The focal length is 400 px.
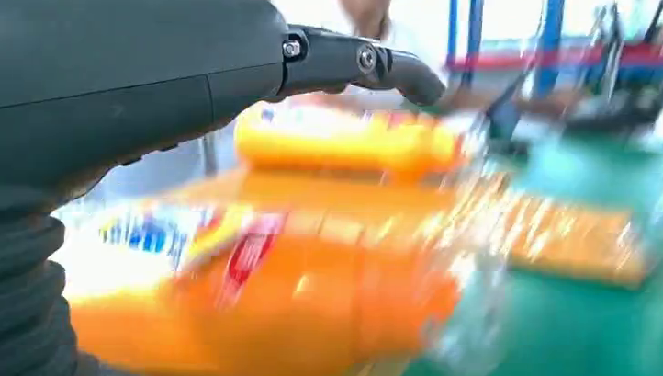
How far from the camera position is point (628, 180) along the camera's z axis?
1.430ft

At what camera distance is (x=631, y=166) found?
1.593 ft

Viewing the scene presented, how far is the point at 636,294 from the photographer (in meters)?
0.23

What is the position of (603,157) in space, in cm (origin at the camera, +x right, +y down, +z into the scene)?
(36.7, -4.1, 53.4)

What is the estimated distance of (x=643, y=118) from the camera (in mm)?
603

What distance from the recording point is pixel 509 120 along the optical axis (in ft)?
2.41

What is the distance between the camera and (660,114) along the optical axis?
1.987ft

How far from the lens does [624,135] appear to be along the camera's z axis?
2.008ft

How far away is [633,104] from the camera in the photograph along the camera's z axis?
2.029 feet

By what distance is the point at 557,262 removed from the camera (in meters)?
0.26
